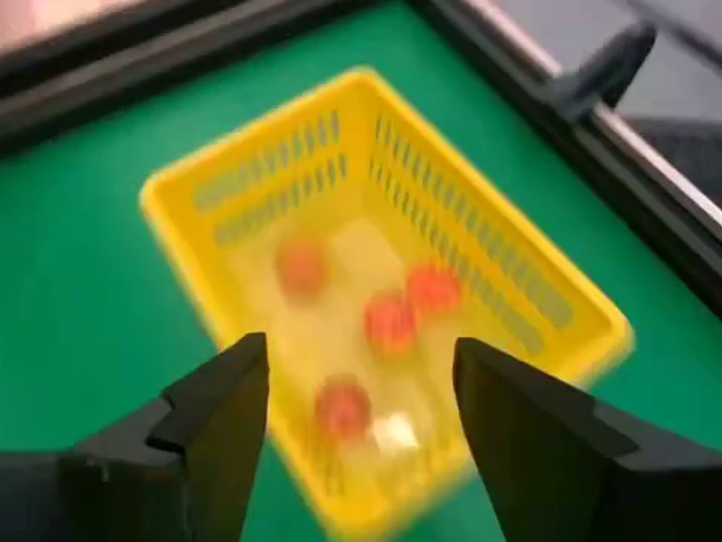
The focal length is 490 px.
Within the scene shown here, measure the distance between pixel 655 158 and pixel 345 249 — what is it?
15.6 centimetres

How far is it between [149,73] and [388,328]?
8.12 inches

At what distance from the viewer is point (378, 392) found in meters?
0.203

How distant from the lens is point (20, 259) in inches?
9.35

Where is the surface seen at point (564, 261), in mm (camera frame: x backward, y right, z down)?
(-178, 71, -3)

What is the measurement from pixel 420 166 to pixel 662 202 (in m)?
0.116

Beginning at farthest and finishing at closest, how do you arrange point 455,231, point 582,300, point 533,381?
point 455,231 > point 582,300 > point 533,381

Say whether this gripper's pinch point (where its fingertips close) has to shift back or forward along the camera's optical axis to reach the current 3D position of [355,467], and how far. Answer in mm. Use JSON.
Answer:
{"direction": "forward", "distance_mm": 82}

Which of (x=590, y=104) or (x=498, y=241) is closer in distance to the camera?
(x=498, y=241)

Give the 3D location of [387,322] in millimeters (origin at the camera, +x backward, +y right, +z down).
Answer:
(-215, 11, 23)

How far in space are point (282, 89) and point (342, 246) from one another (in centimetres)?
11.5

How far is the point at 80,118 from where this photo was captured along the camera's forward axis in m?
0.272

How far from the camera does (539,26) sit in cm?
31.4

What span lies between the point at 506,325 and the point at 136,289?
173 millimetres

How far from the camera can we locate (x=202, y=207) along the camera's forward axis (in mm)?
208

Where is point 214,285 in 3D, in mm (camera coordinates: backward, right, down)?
(-217, -66, 6)

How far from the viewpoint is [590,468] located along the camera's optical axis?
0.063 metres

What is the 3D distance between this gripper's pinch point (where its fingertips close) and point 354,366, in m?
0.103

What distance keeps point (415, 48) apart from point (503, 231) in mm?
166

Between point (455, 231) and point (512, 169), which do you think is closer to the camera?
point (455, 231)

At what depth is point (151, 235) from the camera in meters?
0.244

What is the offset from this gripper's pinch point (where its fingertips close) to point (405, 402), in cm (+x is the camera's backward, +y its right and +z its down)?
(-9.3, 1.6, 3.5)

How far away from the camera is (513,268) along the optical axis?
19.9 centimetres

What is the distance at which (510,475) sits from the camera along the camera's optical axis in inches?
3.29

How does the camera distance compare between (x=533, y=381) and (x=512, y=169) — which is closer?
(x=533, y=381)

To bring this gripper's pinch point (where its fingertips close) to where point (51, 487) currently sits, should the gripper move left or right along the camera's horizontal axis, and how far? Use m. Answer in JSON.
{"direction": "left", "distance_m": 0.024}

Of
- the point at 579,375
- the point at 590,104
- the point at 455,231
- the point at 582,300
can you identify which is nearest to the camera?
the point at 579,375
